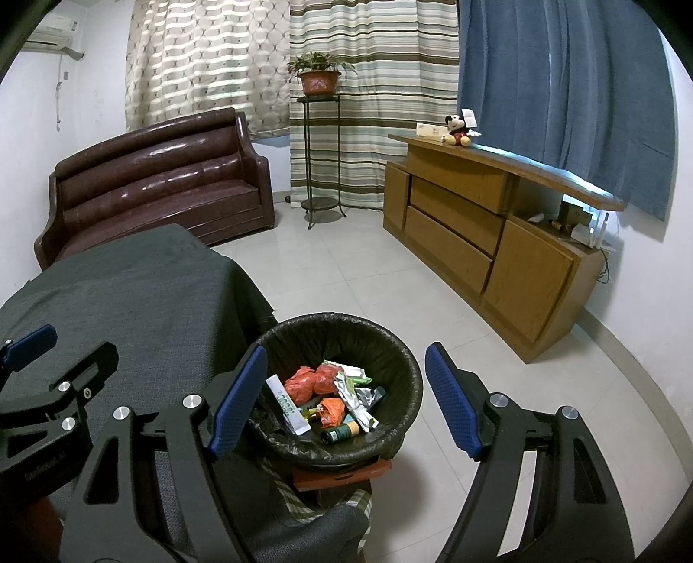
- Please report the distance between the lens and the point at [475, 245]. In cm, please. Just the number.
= 102.7
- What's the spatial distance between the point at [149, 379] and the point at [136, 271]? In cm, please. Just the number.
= 25.1
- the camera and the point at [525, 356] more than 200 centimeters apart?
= no
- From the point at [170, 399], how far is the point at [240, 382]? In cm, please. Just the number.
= 16.2
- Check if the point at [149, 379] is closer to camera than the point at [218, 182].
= yes
